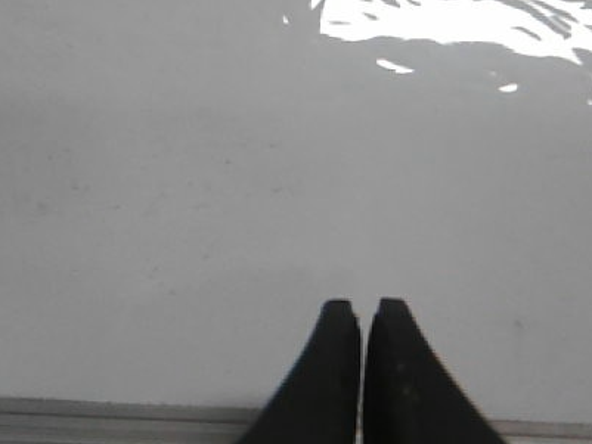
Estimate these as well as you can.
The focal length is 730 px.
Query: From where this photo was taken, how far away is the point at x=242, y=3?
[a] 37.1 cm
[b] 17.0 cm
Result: [b] 17.0 cm
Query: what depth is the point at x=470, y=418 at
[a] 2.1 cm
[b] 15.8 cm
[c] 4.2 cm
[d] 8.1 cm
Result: [d] 8.1 cm
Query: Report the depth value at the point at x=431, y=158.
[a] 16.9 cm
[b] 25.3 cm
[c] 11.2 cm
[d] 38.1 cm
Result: [a] 16.9 cm
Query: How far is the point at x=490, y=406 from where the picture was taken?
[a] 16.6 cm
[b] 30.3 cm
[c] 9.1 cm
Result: [a] 16.6 cm
